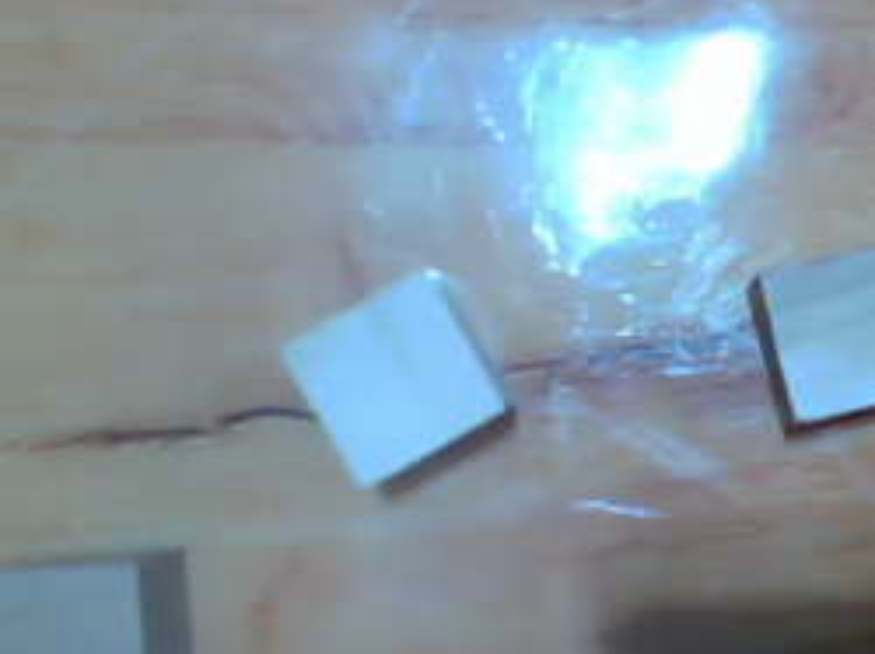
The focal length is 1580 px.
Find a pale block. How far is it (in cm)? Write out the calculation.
Position in the image: (845, 309)
Opposite edges: (834, 260), (870, 406)
Size in pixels = √((870 - 834)² + (406 - 260)²) = 150 px
Actual size ≈ 2.7 cm
Distance from the camera = focal length · actual size / size in pixels = 1580 · 2.7 / 150 = 28.4 cm
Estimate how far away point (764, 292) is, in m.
0.28
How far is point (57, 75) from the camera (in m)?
0.31
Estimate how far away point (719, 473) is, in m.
0.31
